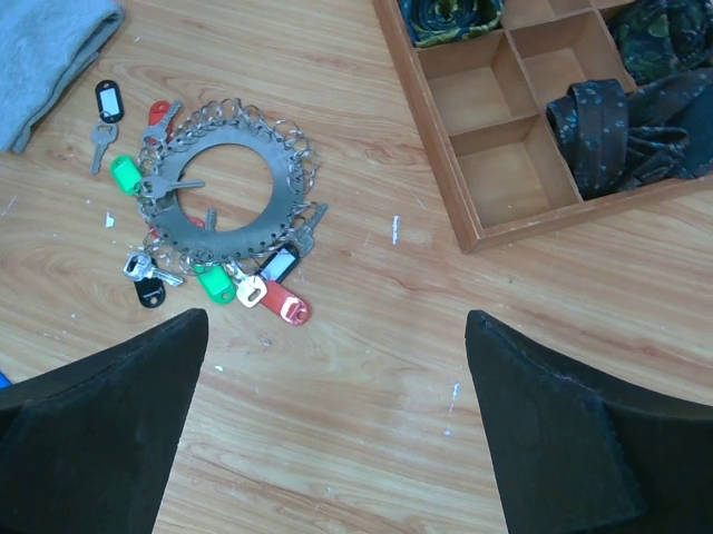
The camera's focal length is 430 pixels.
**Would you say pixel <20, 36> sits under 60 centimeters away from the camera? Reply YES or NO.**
YES

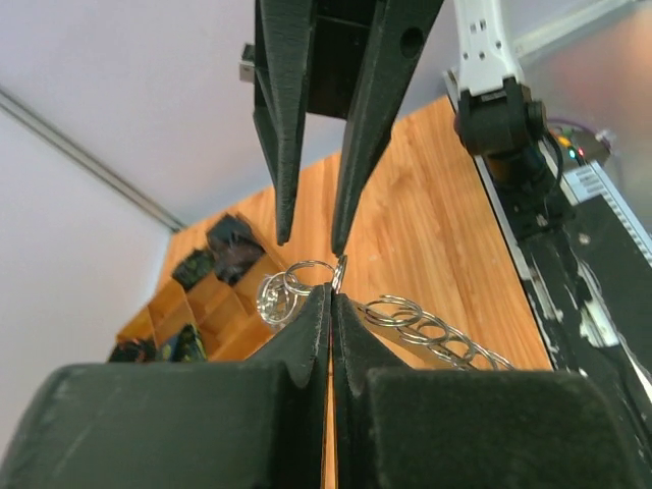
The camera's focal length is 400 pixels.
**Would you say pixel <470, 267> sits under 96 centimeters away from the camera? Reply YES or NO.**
YES

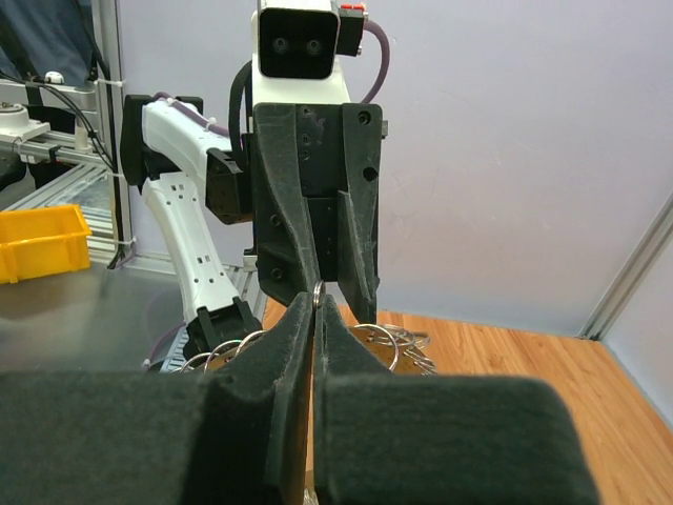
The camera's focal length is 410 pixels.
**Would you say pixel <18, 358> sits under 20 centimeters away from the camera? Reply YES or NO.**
NO

